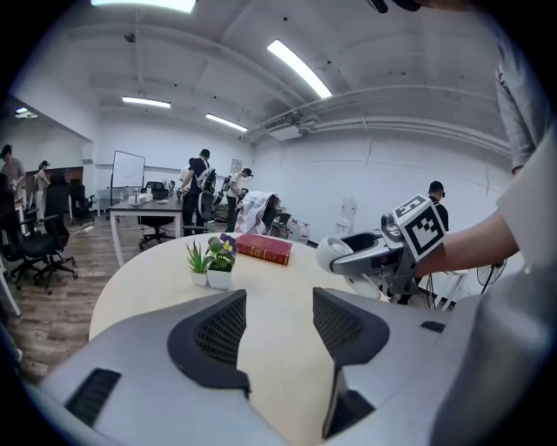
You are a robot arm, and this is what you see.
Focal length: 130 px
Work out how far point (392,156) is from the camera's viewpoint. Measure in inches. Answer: approx. 76.8 inches
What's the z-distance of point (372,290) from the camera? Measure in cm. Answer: approx. 18.2 centimetres
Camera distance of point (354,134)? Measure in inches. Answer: approx. 97.5 inches
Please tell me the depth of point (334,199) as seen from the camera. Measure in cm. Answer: approx. 283.6 centimetres
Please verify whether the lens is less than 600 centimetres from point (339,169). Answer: yes
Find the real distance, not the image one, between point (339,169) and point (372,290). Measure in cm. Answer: approx. 319.1 centimetres
